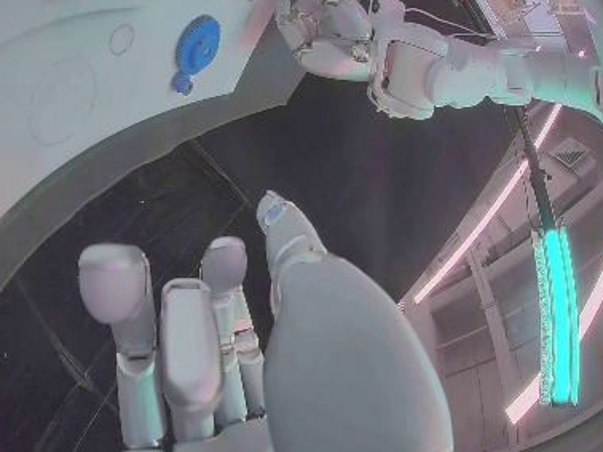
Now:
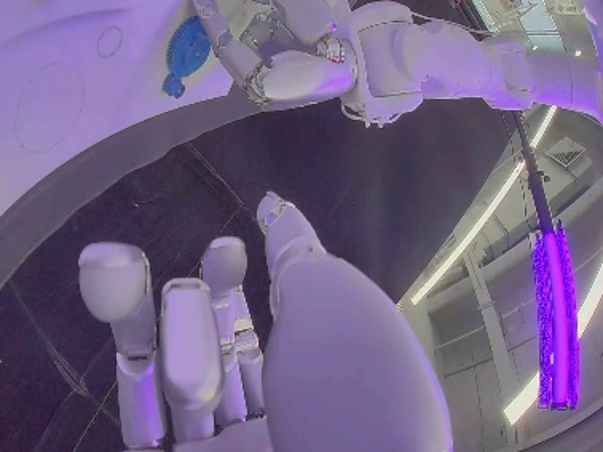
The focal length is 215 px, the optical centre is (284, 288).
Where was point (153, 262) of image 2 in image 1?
[156, 260]
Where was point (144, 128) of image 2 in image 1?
[152, 124]
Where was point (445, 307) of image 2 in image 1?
[448, 306]
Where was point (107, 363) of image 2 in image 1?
[110, 358]
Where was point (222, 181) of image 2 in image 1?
[226, 178]
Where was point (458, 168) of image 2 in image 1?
[461, 167]
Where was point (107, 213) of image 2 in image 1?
[112, 209]
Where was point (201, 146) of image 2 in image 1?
[206, 143]
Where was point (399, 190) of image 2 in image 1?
[402, 189]
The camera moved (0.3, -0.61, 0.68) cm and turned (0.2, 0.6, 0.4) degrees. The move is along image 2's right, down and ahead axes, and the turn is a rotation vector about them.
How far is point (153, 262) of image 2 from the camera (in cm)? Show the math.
In image 1: (156, 260)
Lens distortion: too large to triangulate
Estimated depth ≈ 67.3 cm
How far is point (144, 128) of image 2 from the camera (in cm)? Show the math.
In image 1: (152, 124)
Lens distortion: too large to triangulate
Estimated depth ≈ 21.0 cm
